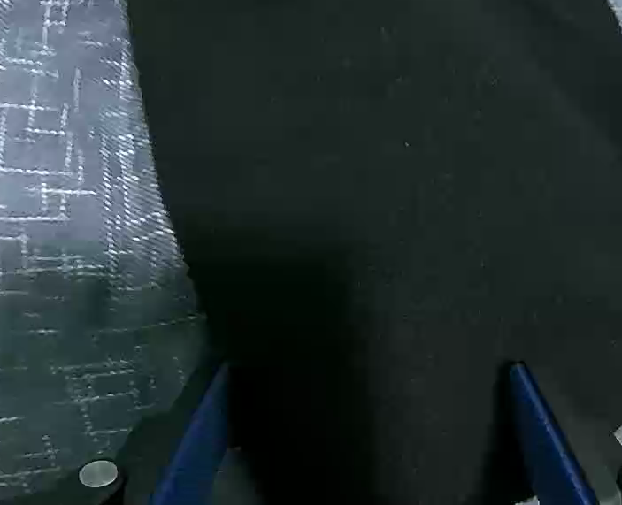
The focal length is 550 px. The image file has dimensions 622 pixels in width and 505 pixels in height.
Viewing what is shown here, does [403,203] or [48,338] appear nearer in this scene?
[48,338]

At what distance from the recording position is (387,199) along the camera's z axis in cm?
14.1

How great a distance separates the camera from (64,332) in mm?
116

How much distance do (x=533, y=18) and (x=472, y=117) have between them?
2.88 inches

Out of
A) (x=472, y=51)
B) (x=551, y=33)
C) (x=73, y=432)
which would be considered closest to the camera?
(x=73, y=432)

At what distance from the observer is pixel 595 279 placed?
0.17 m

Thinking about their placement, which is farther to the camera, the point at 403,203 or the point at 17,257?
the point at 403,203

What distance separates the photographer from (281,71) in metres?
0.14

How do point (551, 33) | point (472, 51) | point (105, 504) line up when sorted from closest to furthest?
point (105, 504)
point (472, 51)
point (551, 33)

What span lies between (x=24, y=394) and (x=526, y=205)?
0.15m

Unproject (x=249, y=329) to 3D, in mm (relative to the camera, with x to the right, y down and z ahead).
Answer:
(-15, 18, 127)

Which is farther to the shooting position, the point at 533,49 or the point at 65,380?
the point at 533,49

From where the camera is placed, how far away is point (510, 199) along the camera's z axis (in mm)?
160

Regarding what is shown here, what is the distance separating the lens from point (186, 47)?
5.39 inches

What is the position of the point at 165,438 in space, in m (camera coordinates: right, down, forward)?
(-0.026, 0.032, 0.088)

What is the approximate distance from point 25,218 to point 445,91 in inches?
4.89

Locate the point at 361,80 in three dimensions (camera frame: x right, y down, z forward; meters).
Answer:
(0.014, -0.048, 0.148)

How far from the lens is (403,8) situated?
0.16 m

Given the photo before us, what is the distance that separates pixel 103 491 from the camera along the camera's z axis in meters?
0.07

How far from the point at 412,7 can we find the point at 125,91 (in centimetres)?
9.3

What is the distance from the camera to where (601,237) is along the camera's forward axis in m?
0.18

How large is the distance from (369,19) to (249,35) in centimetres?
3.8

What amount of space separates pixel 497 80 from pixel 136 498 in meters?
0.16
